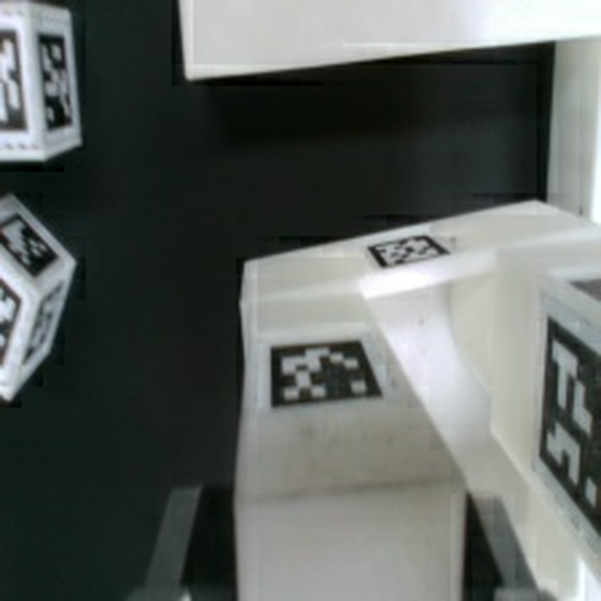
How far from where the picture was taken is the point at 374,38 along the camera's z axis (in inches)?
5.96

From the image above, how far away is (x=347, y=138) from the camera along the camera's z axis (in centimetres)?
18.7

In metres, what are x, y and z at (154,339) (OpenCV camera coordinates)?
(-0.071, 0.012, 0.200)

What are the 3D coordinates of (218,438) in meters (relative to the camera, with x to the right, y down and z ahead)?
(-0.043, 0.040, 0.210)

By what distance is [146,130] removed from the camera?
0.604ft

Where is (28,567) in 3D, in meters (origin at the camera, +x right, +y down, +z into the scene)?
(-0.143, 0.079, 0.219)

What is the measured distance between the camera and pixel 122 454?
8.26 inches

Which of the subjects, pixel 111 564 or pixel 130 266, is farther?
pixel 111 564

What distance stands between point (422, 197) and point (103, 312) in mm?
150

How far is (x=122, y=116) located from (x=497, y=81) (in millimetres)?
163

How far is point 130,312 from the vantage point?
0.648 feet

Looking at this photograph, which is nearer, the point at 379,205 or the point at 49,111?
the point at 49,111

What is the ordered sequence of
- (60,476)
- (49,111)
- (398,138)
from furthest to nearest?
(60,476), (398,138), (49,111)

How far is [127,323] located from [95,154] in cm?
4.5

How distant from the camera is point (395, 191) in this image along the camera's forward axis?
7.56 inches

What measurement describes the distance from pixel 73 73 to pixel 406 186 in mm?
146

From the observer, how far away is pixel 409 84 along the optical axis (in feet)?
0.604

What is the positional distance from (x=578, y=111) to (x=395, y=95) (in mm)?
75

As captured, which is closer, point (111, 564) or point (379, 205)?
point (379, 205)

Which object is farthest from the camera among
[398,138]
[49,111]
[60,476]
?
[60,476]

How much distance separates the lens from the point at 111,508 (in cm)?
21.5

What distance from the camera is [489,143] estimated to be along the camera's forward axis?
0.190 m

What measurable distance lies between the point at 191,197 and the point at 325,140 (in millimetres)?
61
